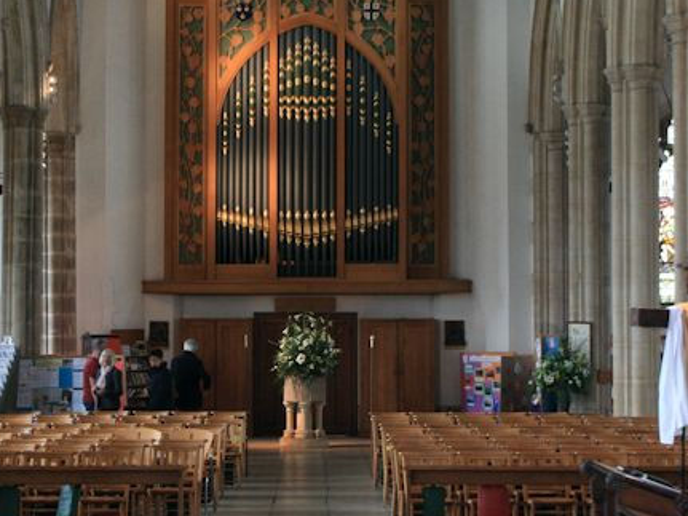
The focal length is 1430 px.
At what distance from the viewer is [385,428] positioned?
13.0 m

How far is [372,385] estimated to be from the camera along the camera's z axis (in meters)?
21.9

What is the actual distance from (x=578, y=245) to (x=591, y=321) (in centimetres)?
125

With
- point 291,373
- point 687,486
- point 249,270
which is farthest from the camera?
point 249,270

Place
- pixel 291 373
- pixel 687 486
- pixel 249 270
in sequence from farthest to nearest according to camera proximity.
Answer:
pixel 249 270, pixel 291 373, pixel 687 486

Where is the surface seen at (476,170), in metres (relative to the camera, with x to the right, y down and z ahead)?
(2.06, -1.37, 22.30)

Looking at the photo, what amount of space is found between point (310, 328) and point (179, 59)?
5.27 metres

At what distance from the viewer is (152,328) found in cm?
2170

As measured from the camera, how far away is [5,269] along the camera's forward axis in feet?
62.0

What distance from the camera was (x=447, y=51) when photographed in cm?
2216

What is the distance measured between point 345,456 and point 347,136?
19.7ft

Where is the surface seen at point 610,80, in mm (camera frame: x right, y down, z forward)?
(3129, -2083, 16849)

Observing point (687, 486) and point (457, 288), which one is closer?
point (687, 486)

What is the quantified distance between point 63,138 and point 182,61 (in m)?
2.25

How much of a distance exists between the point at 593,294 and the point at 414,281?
126 inches

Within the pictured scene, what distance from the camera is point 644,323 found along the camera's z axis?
599cm

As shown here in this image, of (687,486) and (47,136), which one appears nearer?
(687,486)

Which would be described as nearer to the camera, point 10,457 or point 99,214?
point 10,457

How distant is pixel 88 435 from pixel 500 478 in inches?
149

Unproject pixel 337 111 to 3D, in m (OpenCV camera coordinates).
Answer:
(-0.10, -2.25, 21.83)

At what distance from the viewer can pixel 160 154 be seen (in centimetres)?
2201

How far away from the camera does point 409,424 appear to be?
13.8 metres

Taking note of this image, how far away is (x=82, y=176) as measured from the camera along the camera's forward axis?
21.7 meters
